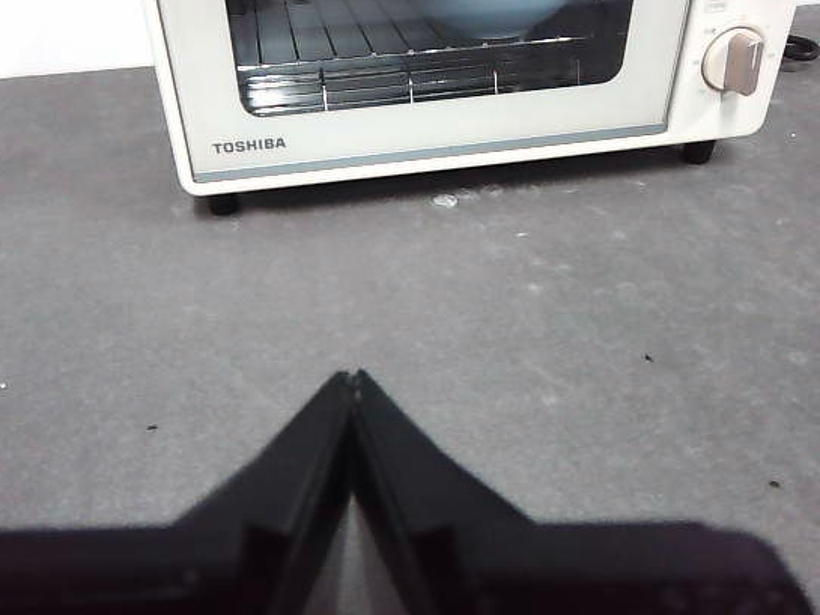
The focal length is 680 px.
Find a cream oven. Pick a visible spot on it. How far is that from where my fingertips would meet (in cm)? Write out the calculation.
Where the fingertips would meet: at (355, 419), depth ≈ 12.3 cm
Cream oven: at (647, 6), depth ≈ 37.3 cm
Ahead = object depth − fingertip depth = 37.3 − 12.3 = 25.0 cm
Right of the fingertips ≈ 16.1 cm
Down from the fingertips ≈ -16.5 cm
Total distance = √(ahead² + right² + down²) = √(25.0² + 16.1² + (-16.5)²) = 34.0 cm
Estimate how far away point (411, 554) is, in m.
0.072
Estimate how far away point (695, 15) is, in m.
0.376
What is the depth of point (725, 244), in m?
0.372
